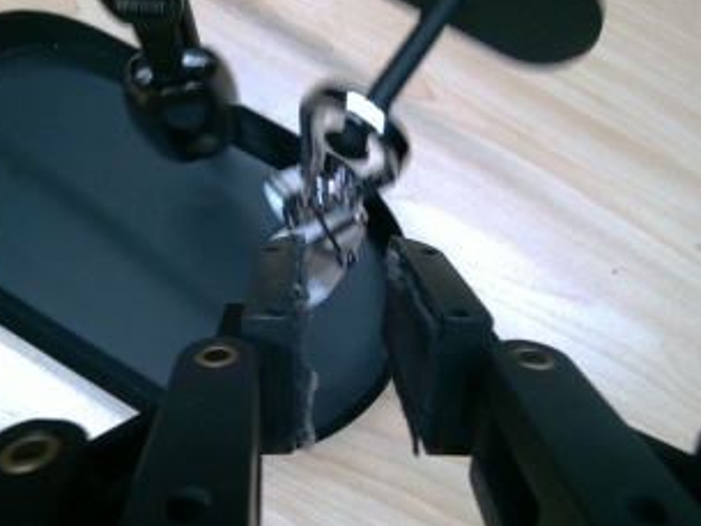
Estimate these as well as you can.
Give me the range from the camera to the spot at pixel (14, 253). roughly 25.4 centimeters
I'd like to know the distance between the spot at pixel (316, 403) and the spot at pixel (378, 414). roughly 3.3 centimeters
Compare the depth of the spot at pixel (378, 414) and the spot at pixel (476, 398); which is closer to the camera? the spot at pixel (476, 398)
